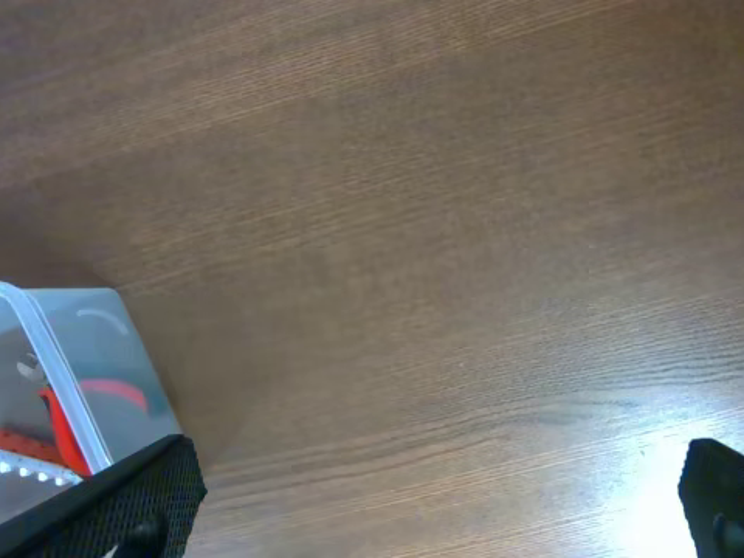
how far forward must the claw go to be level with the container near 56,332 Approx. 16.8 cm
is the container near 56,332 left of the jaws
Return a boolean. True
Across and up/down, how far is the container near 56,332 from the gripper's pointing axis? 21.4 cm to the left, then 7.3 cm down
